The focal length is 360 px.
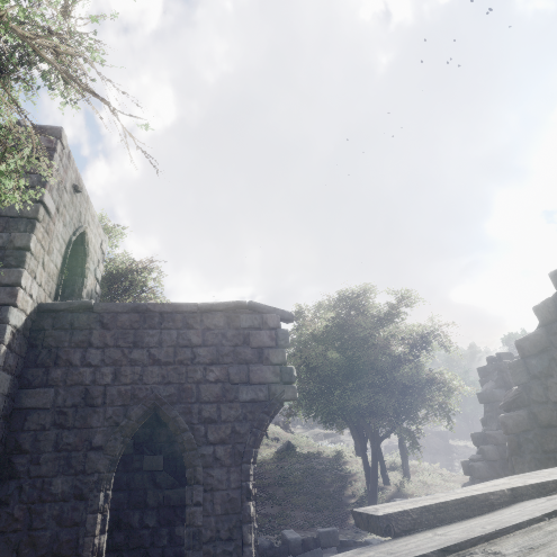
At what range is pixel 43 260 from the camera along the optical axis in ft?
26.9

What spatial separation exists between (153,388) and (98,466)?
1.72 metres

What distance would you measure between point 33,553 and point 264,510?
13.8 metres

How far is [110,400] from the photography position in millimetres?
7616

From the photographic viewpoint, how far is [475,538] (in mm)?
2325

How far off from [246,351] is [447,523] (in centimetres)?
627

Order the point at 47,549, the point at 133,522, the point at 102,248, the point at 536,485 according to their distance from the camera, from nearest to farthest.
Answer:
the point at 536,485 < the point at 47,549 < the point at 133,522 < the point at 102,248

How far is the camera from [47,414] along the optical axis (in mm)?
7239

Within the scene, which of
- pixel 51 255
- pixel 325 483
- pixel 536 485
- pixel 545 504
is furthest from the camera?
pixel 325 483

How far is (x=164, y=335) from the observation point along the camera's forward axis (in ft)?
27.6

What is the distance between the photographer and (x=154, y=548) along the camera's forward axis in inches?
359

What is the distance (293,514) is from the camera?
17441mm

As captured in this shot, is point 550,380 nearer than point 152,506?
Yes

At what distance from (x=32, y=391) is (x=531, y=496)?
8.32m

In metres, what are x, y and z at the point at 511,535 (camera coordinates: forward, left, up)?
(2.37, -1.38, -1.53)

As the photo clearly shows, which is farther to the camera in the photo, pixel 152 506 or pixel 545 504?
pixel 152 506

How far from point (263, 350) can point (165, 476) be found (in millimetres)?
4596

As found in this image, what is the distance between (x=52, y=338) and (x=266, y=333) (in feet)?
16.1

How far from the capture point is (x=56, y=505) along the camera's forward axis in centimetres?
670

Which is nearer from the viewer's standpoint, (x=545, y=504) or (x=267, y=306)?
(x=545, y=504)

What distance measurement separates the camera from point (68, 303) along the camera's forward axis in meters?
8.18

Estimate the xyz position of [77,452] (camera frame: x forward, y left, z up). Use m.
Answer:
(7.10, 4.06, -3.47)

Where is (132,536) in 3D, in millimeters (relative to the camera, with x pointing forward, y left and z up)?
(9078, 3693, -6393)
